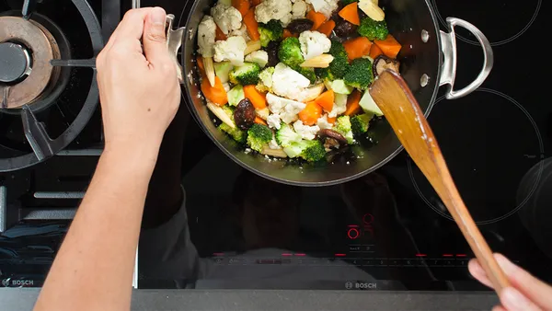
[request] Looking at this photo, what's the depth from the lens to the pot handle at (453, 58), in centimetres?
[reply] Approx. 73.0 centimetres.
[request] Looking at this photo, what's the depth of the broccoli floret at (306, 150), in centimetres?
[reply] Approx. 80.5 centimetres.
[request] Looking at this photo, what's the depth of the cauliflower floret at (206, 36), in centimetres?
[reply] Approx. 78.3 centimetres.
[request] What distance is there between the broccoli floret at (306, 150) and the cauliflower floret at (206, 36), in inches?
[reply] Approx. 6.8 inches.
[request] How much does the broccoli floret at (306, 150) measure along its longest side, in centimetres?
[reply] Approx. 4.8 centimetres.
